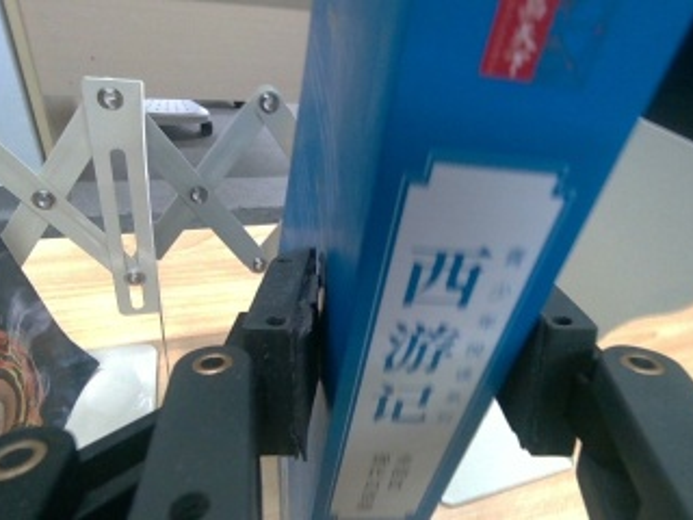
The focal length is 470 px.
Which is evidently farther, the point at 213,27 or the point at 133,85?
the point at 213,27

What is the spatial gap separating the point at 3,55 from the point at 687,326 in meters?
1.434

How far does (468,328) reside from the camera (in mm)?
77

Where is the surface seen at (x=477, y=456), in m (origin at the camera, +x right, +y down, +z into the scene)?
(0.071, 0.106, 0.252)

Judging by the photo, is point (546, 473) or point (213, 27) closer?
point (546, 473)

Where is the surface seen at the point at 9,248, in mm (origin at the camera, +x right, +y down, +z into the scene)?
(-161, -6, 223)

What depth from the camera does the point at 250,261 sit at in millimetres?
275

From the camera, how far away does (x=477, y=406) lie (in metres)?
0.079

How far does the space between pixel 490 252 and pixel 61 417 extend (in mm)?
241

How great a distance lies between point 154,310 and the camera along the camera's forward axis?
0.265 m

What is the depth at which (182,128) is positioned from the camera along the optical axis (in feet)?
6.202

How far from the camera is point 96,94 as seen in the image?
196mm

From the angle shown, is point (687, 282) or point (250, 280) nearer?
point (687, 282)

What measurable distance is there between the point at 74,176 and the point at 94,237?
0.111 feet

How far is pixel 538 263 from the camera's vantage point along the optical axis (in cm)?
6.1

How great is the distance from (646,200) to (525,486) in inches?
6.09

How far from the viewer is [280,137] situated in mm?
236

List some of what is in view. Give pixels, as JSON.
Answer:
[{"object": "blue book", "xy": [451, 269]}]
